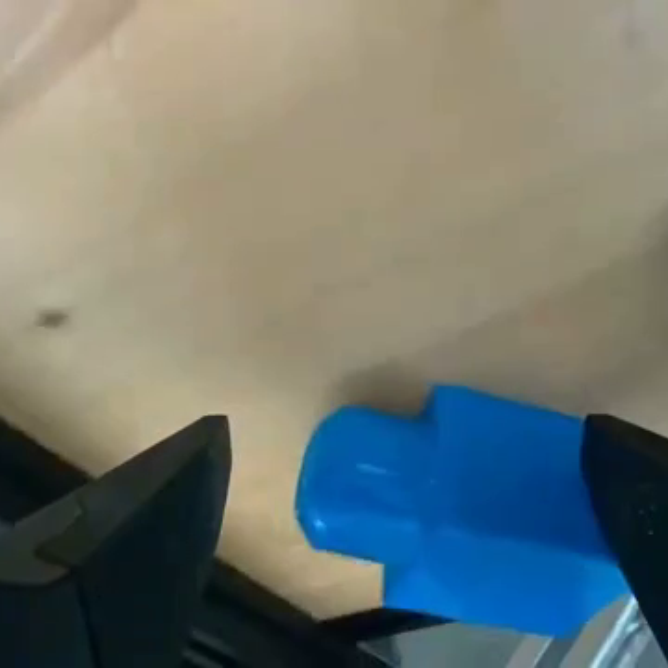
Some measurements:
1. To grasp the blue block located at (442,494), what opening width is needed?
The blue block located at (442,494) has a width of 5.1 cm.
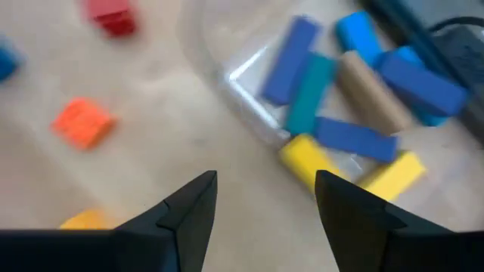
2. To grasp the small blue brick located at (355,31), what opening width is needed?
The small blue brick located at (355,31) has a width of 3.1 cm.
